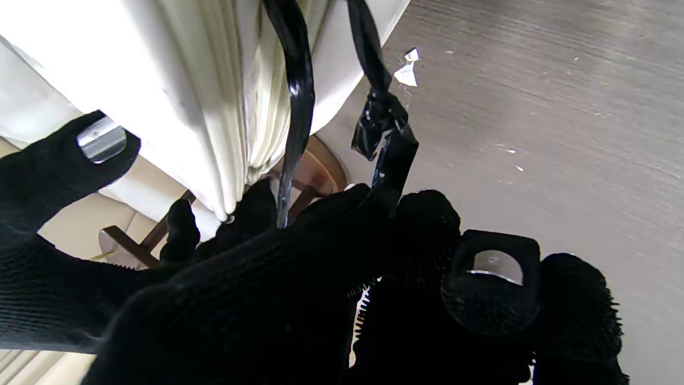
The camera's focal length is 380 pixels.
<question>I want to know how far the spot at pixel <513, 44> is from the camera. I need it in mm. Answer in JSON.</question>
<answer>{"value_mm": 148}</answer>
<question>I want to know how far the spot at pixel <502, 136> is from the camera. I need it in mm. Answer in JSON.</question>
<answer>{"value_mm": 194}</answer>
<question>I want to know how far the spot at pixel <635, 24> is from the camera. I need it in mm. Answer in JSON.</question>
<answer>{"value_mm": 117}</answer>
<question>I want to know how far the spot at pixel <607, 54> is from the camera. I need it in mm. Answer in JSON.</question>
<answer>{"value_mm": 129}</answer>
<question>I want to know how far the spot at pixel <601, 63> is from the camera. I need it in mm. Answer in JSON.</question>
<answer>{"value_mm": 133}</answer>
<question>I want to know how far the spot at pixel <45, 263> is from the camera. I need it in mm. Answer in JSON.</question>
<answer>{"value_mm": 151}</answer>
